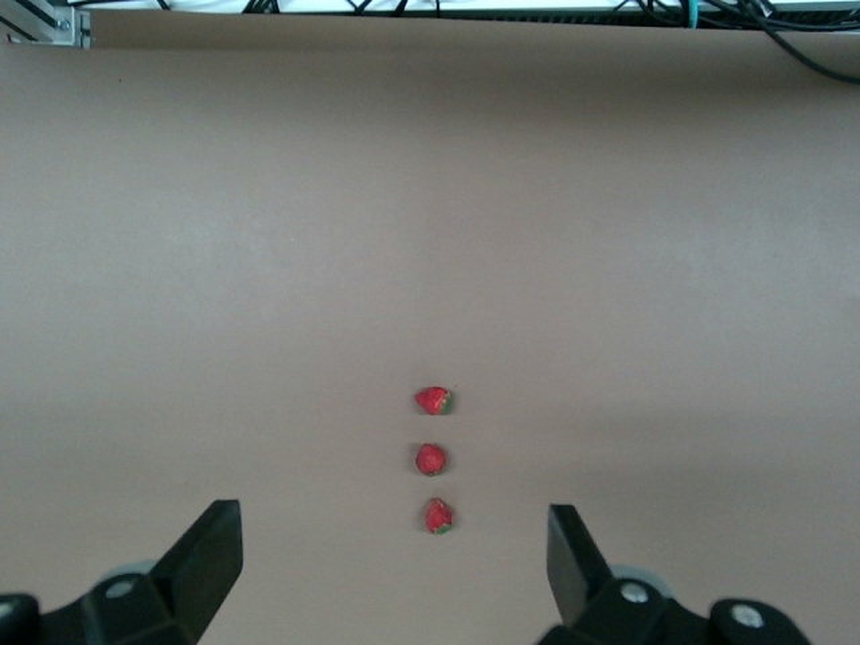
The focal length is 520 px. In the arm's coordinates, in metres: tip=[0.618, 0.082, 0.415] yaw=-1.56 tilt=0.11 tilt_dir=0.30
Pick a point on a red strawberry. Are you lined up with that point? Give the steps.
Red strawberry: pixel (434, 399)
Spot straight below the gripper: (432, 374)
Offset right in the image ~ 0.003 m
Offset up in the image ~ -0.024 m
Image right, in the arm's axes = (cos(yaw), sin(yaw)) = (cos(-1.56), sin(-1.56)) = (0.011, -1.000)
Image up, in the arm's axes = (-sin(yaw), cos(yaw)) = (1.000, 0.011)
Move = offset right * image right + offset up * image up = 0.003 * (0.011, -1.000) + (-0.024) * (1.000, 0.011) = (-0.024, -0.003) m
Goal = tip + move = (0.618, 0.082) + (-0.024, -0.003) = (0.594, 0.079) m
Length of the move = sqrt((-0.024)**2 + (-0.003)**2) = 0.024 m
Lined up (within 0.02 m)? 0.024 >= 0.02, so no
